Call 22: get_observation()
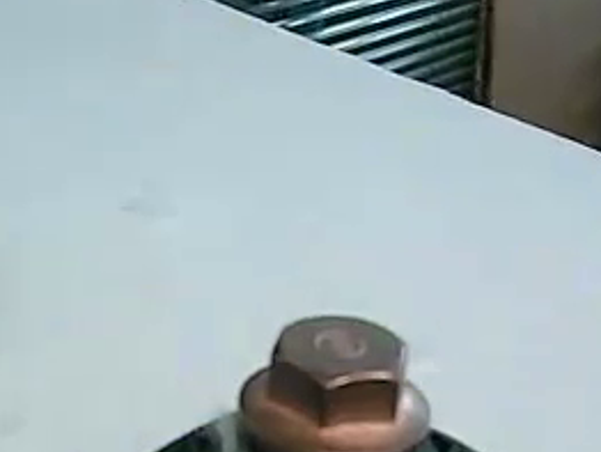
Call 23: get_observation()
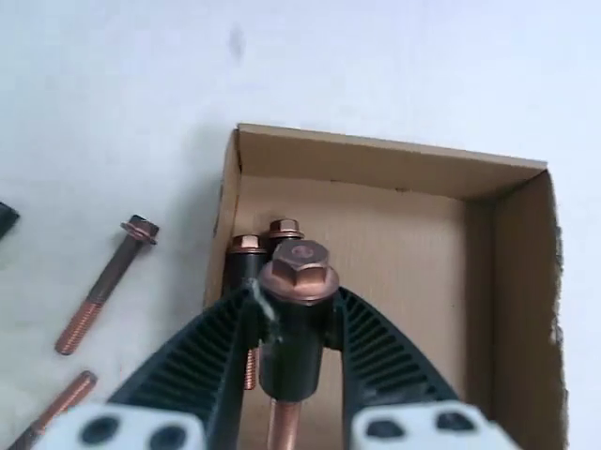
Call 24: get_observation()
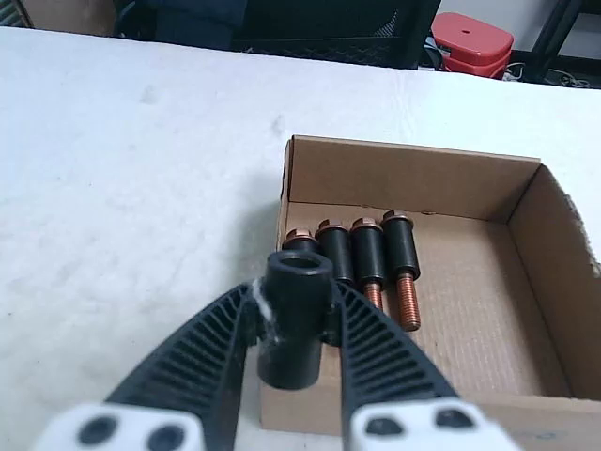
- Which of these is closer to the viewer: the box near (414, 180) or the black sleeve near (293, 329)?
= black sleeve
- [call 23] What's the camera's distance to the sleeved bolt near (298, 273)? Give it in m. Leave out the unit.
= 0.113
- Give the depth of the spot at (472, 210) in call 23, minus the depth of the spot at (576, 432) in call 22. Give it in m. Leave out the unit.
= -0.066
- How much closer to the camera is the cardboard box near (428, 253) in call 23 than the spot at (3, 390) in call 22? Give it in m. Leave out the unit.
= 0.081
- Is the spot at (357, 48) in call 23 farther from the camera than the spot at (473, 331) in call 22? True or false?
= false
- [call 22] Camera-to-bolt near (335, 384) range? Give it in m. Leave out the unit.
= 0.113
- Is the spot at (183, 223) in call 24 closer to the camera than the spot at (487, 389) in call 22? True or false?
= true
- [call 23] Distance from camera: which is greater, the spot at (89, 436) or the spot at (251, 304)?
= spot at (251, 304)
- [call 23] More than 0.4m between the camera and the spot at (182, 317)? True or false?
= false
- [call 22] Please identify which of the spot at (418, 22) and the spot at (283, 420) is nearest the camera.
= spot at (283, 420)
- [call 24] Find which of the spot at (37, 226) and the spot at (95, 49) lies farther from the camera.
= spot at (95, 49)
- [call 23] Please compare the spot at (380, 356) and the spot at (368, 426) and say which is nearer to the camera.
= spot at (368, 426)
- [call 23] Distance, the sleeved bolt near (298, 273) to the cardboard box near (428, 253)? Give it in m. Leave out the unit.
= 0.141
